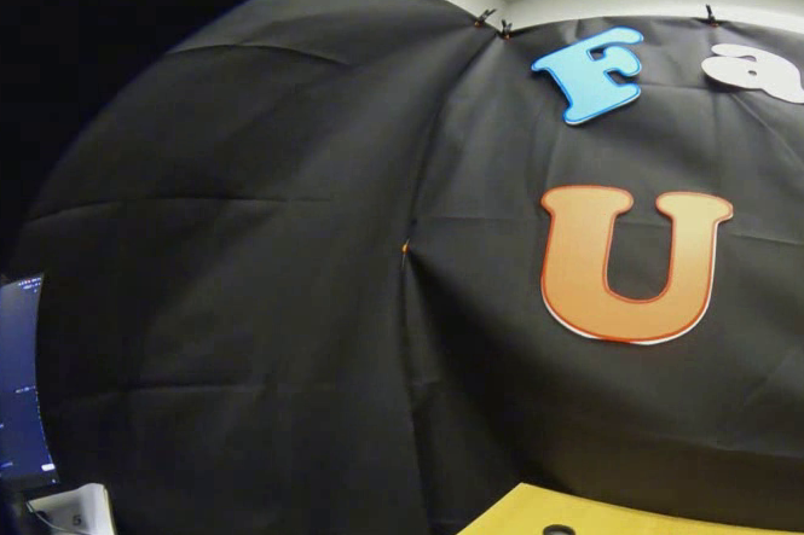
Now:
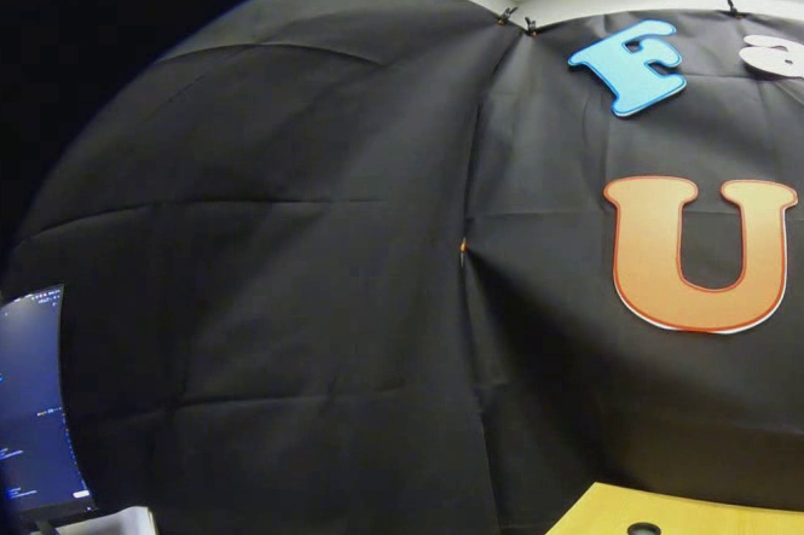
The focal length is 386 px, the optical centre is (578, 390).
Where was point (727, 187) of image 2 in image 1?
[662, 199]
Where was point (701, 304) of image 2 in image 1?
[623, 315]
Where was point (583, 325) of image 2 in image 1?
[509, 330]
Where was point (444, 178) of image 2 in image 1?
[394, 180]
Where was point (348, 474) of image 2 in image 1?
[285, 462]
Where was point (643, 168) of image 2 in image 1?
[584, 177]
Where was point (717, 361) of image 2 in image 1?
[636, 371]
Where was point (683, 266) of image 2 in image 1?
[609, 276]
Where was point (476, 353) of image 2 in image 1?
[410, 352]
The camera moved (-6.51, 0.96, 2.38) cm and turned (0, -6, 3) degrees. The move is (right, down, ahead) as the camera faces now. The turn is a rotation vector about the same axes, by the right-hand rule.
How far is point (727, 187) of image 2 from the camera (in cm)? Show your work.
In image 1: (662, 199)
Lens distortion: too large to triangulate
Depth by eye ≈ 52.7 cm
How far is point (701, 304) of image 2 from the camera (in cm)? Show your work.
In image 1: (623, 315)
Lens distortion: too large to triangulate
Depth by eye ≈ 57.4 cm
